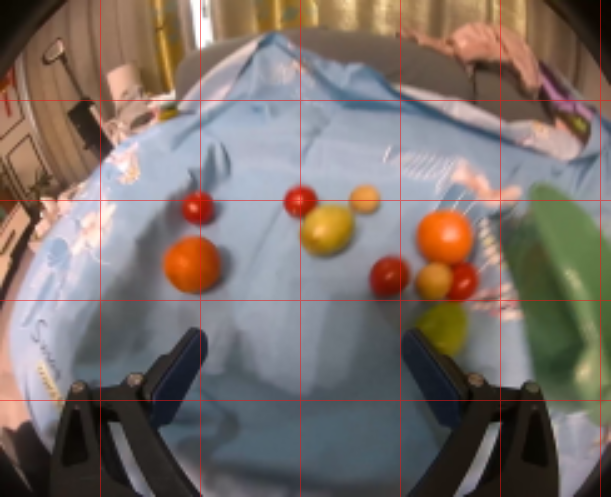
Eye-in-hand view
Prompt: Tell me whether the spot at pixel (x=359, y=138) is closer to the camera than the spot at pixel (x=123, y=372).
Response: No

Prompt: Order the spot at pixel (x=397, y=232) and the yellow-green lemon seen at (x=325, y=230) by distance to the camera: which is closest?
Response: The yellow-green lemon seen at (x=325, y=230)

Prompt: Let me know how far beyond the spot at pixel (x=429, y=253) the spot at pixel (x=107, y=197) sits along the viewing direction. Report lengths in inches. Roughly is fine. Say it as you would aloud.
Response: Three inches

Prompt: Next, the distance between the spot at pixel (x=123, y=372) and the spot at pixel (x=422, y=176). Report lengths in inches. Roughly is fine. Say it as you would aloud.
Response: Thirteen inches

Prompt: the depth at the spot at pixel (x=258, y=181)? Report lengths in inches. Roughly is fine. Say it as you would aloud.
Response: Nine inches

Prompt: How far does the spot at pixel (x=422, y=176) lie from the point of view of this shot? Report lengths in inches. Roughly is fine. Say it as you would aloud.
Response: Nine inches

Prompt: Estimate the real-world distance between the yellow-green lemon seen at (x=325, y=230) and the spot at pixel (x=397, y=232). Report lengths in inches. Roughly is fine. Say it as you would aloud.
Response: Three inches

